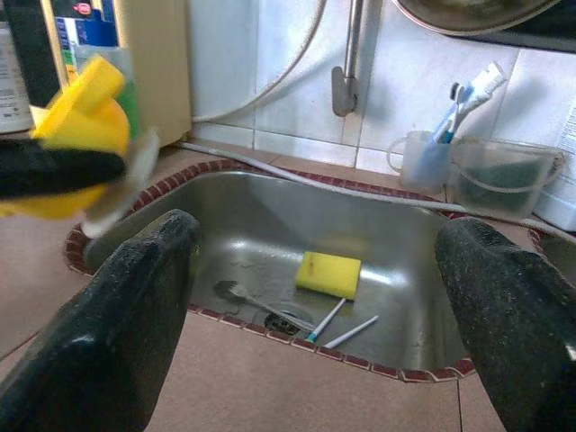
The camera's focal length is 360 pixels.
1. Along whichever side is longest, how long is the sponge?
I make the sponge about 93 mm.
